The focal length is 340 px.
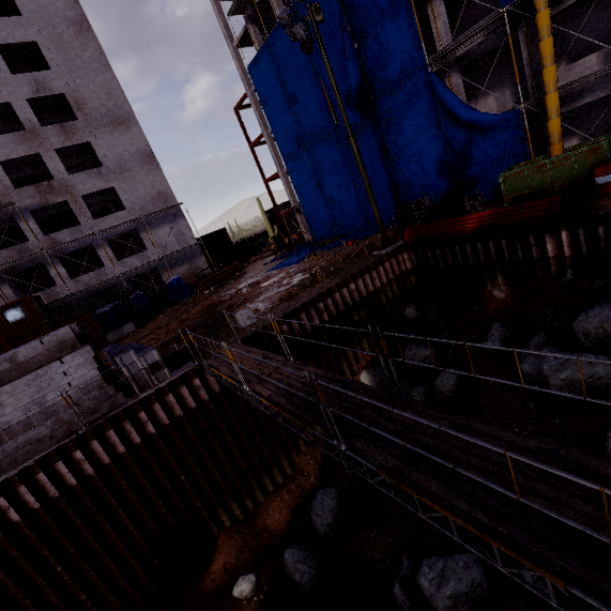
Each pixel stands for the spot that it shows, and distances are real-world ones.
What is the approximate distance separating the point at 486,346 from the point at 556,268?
10698mm

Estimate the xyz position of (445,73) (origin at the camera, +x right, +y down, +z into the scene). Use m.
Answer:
(7.92, -13.11, 19.45)

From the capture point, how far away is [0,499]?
9.52 metres

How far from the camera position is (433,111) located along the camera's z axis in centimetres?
1917

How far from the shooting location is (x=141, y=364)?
11683mm

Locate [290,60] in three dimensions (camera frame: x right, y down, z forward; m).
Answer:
(-1.10, -18.14, 25.61)

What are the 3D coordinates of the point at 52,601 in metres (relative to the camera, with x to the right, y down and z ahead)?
(-7.60, 8.92, 10.24)

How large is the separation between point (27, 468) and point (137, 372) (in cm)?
380

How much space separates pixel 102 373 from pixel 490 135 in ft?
67.1

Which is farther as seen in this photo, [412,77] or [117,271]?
[117,271]

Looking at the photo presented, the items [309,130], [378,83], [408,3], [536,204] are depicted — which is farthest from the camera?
[309,130]

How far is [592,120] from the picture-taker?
1867 cm

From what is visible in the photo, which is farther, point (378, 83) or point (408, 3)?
point (378, 83)

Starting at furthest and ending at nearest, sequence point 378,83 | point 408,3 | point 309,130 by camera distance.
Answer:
point 309,130 > point 378,83 > point 408,3

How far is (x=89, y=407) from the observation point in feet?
36.6

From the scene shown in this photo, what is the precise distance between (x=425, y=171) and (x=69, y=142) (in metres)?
29.5

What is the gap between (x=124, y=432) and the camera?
11.2 meters

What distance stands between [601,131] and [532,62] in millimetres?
6129

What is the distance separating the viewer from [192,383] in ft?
40.4

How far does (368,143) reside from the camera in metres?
23.6

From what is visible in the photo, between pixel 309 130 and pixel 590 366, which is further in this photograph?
pixel 309 130

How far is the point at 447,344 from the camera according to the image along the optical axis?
15.0 metres

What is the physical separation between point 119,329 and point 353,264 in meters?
18.3
